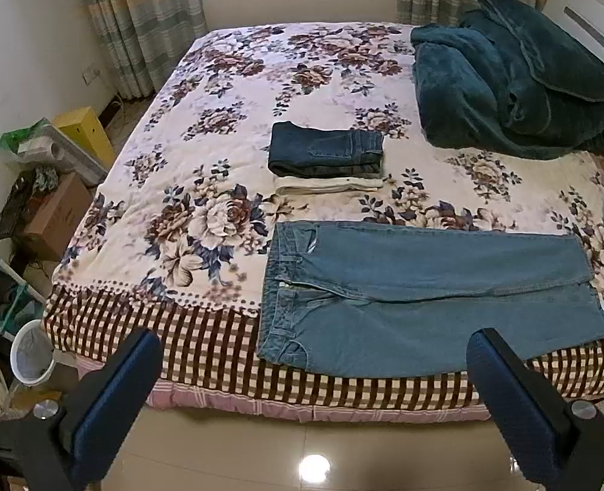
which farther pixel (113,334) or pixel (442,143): Pixel (442,143)
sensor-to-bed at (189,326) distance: 0.762 metres
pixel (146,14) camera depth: 1.707 metres
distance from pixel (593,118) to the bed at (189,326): 1.362 metres
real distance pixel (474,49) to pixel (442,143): 0.396 metres
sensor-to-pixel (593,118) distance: 0.880 metres
